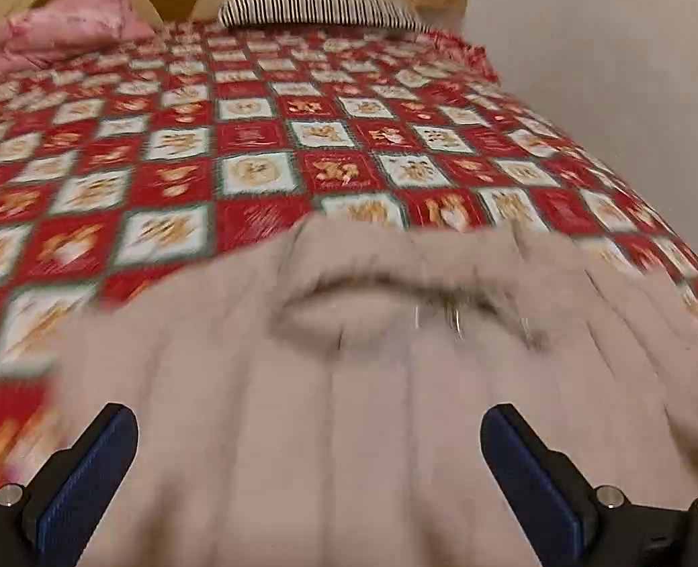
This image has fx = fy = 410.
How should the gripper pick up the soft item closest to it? Gently pinch a fold of fabric and lift slowly.
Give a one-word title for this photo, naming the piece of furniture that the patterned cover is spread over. Bed
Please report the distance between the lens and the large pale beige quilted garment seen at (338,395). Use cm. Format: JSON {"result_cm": 21.7}
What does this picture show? A pale beige quilted garment lies on a bed with a red and white checked cover, with pillows at the far end and two gripper fingers in the foreground.
